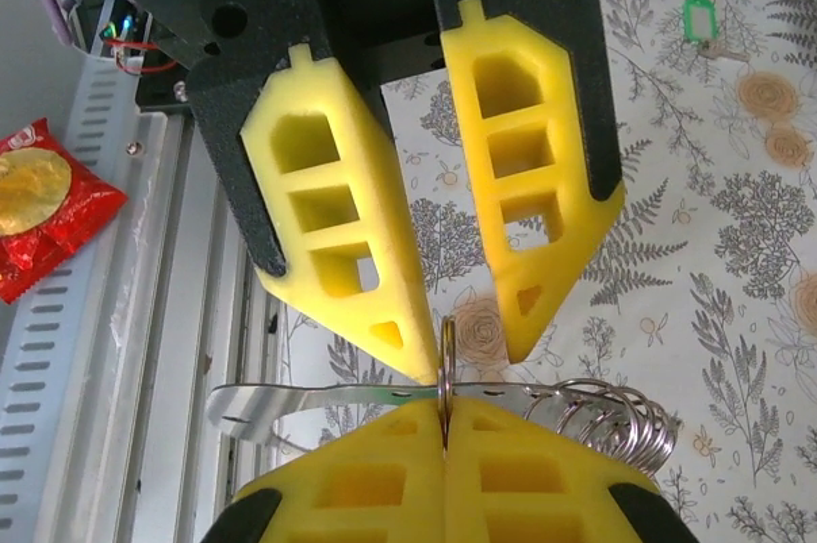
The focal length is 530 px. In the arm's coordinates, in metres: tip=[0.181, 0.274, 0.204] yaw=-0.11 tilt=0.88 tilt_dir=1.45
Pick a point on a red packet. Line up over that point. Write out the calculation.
Red packet: at (56, 205)
Spot straight below the gripper: (440, 458)
Gap right in the picture ≈ -0.223 m
Gap up in the picture ≈ 0.139 m
Picture right, in the arm's axes = (cos(yaw), sin(yaw)) = (cos(-0.11), sin(-0.11)) = (0.994, -0.110)
Picture up, in the arm's axes = (-sin(yaw), cos(yaw)) = (0.110, 0.994)
Move = gap right · picture right + gap up · picture up = -0.223 · (0.994, -0.110) + 0.139 · (0.110, 0.994) = (-0.206, 0.163) m
Goal = tip + move = (0.181, 0.274) + (-0.206, 0.163) = (-0.025, 0.437) m
Distance to move = √((-0.206)² + 0.163²) = 0.263 m
Already lined up (within 0.02 m)? 0.263 ≥ 0.02, so no
